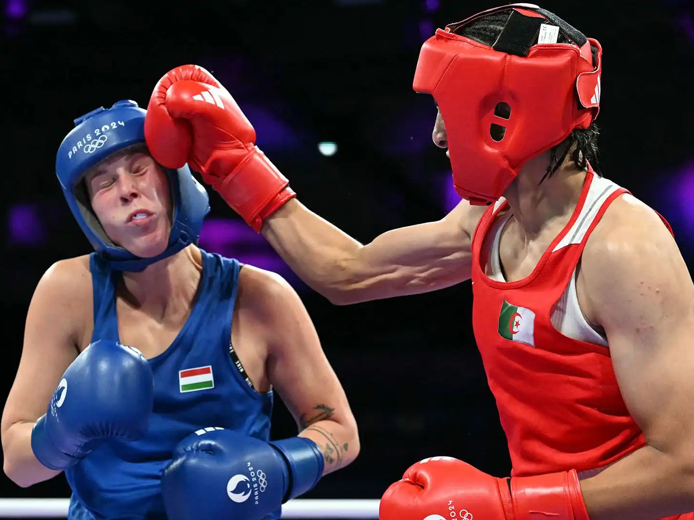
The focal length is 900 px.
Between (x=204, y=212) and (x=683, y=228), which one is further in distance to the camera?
(x=683, y=228)

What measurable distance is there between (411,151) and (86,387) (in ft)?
7.92

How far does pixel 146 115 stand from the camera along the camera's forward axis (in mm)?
1985

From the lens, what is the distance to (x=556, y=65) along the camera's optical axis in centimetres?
152

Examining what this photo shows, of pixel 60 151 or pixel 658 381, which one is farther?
pixel 60 151

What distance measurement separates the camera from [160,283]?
6.88 ft

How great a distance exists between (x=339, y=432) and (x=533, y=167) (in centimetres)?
85

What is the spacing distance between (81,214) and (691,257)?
2.68m

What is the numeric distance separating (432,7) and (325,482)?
212cm

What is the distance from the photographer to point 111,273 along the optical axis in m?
2.09

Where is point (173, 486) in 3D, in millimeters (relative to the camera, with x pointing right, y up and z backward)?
(-356, -464, -1859)

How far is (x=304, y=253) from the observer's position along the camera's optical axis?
6.60 feet

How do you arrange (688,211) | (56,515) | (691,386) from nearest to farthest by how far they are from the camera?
(691,386) < (56,515) < (688,211)

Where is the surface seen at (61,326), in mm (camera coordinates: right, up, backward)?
(-639, -149, -2040)

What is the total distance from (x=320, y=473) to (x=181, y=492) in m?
0.33

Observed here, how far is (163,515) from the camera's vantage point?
6.48ft

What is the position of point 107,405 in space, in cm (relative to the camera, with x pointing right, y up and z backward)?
(-46, -28, -173)

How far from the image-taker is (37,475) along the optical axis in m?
2.01

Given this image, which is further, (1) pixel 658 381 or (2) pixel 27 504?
(2) pixel 27 504

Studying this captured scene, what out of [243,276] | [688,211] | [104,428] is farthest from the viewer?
[688,211]

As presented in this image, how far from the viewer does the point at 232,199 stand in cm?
202

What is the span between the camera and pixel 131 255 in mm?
1981

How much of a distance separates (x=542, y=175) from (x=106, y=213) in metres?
0.92
